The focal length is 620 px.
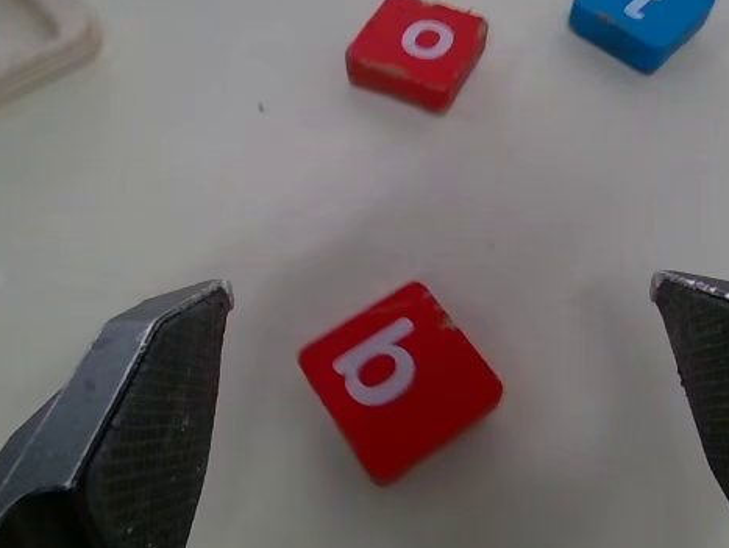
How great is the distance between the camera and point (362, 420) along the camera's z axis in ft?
0.368

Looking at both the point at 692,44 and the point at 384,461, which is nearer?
the point at 384,461

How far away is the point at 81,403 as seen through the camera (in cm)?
6.5

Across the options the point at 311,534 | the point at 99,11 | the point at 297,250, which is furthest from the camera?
the point at 99,11

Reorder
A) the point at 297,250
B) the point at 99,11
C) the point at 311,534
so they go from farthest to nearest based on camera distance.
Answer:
1. the point at 99,11
2. the point at 297,250
3. the point at 311,534

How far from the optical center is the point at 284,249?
144 millimetres

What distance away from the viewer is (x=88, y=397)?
66 mm

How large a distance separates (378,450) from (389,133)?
0.087 m

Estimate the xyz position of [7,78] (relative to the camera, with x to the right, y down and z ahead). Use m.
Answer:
(-0.099, -0.054, 0.172)

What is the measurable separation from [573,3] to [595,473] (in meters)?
0.131

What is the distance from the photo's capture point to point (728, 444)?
3.14 inches

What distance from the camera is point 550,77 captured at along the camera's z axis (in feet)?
0.557

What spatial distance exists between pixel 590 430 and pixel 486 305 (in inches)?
1.33

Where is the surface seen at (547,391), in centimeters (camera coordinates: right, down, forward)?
(3.6, 2.3, 12.1)

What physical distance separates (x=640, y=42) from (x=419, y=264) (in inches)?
3.57

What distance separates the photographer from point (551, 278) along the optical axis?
0.136 meters

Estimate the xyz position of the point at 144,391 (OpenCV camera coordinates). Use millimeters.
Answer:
(-24, 13, 70)

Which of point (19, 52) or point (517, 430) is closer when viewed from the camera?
point (517, 430)

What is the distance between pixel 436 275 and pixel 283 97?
0.070 metres

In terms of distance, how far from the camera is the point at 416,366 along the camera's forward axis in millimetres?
117

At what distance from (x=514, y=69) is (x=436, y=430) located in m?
0.110

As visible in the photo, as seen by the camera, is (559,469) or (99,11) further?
(99,11)

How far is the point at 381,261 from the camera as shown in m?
0.142
